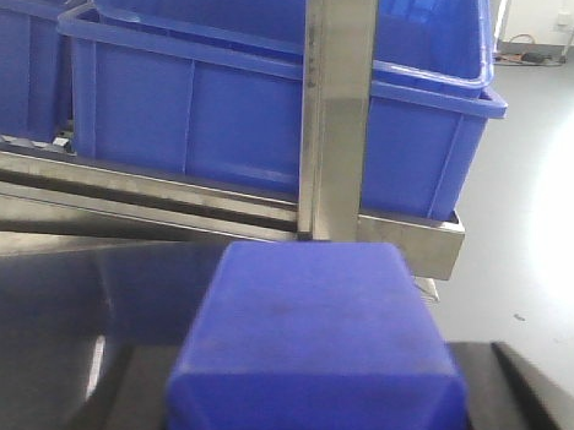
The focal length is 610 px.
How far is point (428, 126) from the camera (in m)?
0.665
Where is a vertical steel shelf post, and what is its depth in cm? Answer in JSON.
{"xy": [337, 93], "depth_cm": 57.7}
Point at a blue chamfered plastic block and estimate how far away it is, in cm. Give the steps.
Position in the image: (319, 352)
Edges: (168, 387), (464, 387)
Span in the image = 464 - 168 = 296 px
Real span: about 3.9 cm
Distance from the camera = focal length * real span / span in the image = 610 * 3.9 / 296 = 8.0 cm
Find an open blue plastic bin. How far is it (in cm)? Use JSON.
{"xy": [204, 118], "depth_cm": 66.5}
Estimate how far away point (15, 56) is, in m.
0.683
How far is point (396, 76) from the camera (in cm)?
63.4
